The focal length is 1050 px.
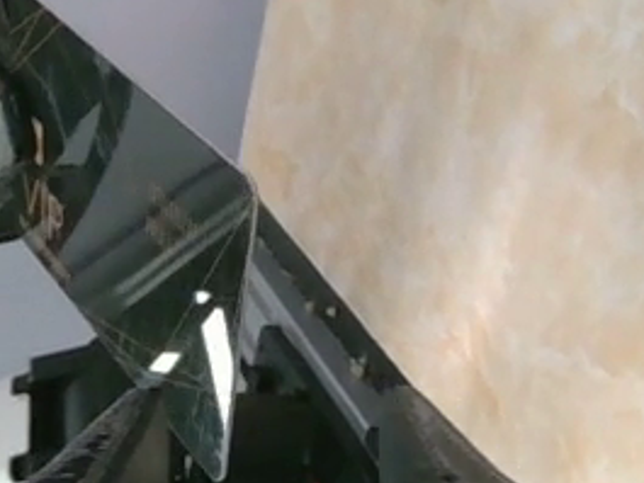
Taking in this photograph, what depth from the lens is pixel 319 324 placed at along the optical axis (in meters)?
0.587

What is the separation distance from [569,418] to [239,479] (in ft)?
0.723

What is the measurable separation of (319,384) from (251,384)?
0.305 ft

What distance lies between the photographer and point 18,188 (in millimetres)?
206

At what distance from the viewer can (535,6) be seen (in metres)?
0.414

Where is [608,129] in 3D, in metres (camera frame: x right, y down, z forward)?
(0.098, -0.038, 0.364)

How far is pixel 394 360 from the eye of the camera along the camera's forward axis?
505mm

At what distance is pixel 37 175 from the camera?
0.662ft

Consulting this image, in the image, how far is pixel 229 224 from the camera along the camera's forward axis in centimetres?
19.4

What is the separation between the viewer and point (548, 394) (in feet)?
1.262

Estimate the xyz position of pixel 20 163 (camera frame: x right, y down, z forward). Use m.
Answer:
(-0.057, -0.015, 0.197)

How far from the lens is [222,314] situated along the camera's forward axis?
0.187 meters

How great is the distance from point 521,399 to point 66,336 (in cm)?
52.3

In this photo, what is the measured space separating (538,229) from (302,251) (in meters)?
0.247

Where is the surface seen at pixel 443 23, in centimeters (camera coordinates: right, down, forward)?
(5.6, -10.0, 48.6)

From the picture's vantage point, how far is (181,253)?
193 mm
